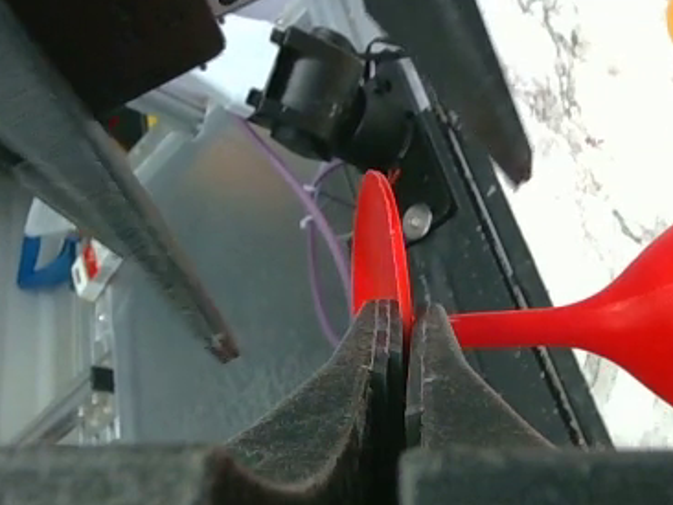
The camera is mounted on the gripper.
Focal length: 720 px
Tell me the distance from the viewpoint to pixel (89, 44). [inches]
Maybe 6.8 in.
Who is nearer to the camera, pixel (146, 206) or pixel (17, 393)?
That would be pixel (146, 206).
i need the depth for pixel (10, 89)
[inches]
It's roughly 5.1 in from the lens.
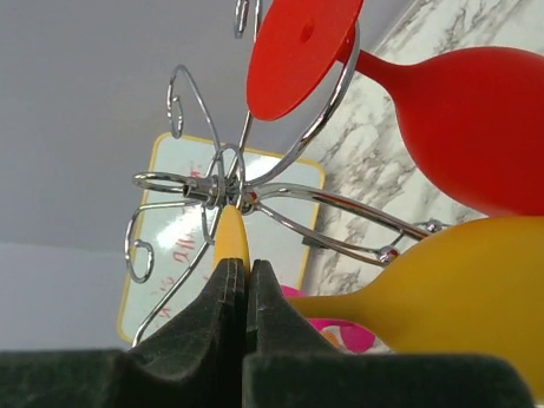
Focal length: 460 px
Tell me the distance from the viewpoint to pixel (504, 0). [inches]
Maybe 20.1 in.
Who is nearer to the camera, pixel (119, 27) or pixel (85, 165)?
That would be pixel (119, 27).
i need the depth for pixel (334, 222)
[inches]
It's roughly 27.6 in from the lens.
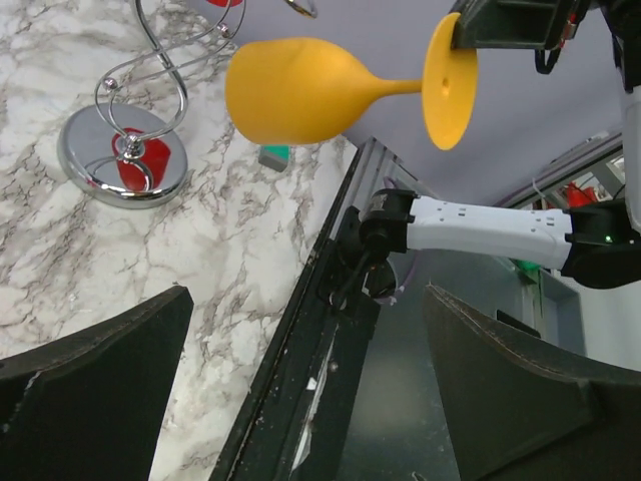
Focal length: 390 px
Tell me the distance from the viewpoint to pixel (461, 444). [inches]
Maybe 4.3 in.
Who is nearer to the camera, pixel (476, 195) or pixel (570, 94)?
That would be pixel (570, 94).
i need the depth for pixel (593, 52)
[inches]
It's roughly 24.0 in from the lens.
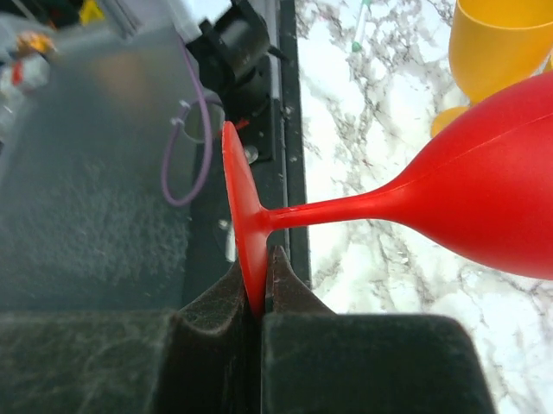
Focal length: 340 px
Tell me the distance from the viewpoint to pixel (86, 299). [inches]
Maybe 16.4 in.
Who is nearer to the camera, pixel (127, 254) or pixel (475, 16)?
That would be pixel (475, 16).
i need the depth for pixel (286, 97)
[inches]
It's roughly 19.4 in from the lens.
